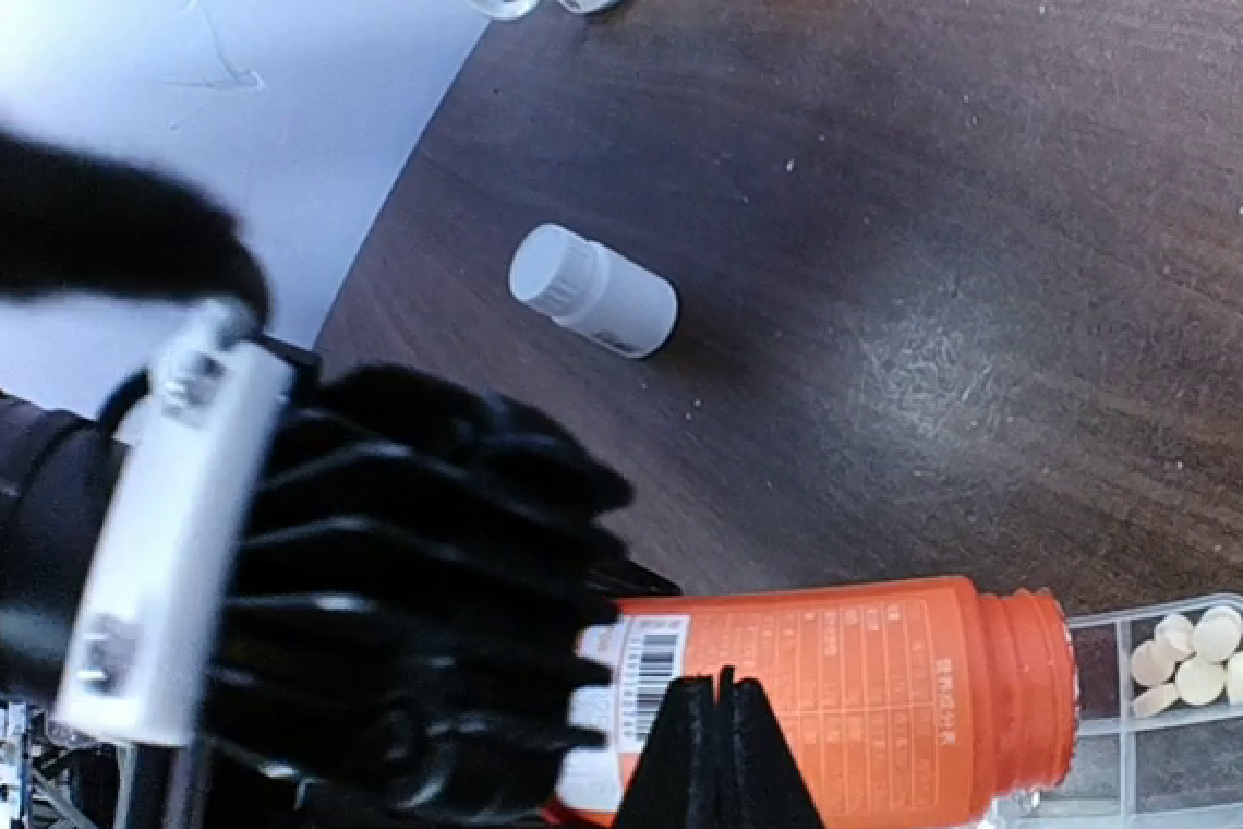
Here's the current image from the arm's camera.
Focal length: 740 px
1. Would you mind estimating how wide the small white bottle is (cm)?
3.0 centimetres.
2. what length is the small white bottle
Use cm.
6.6 centimetres.
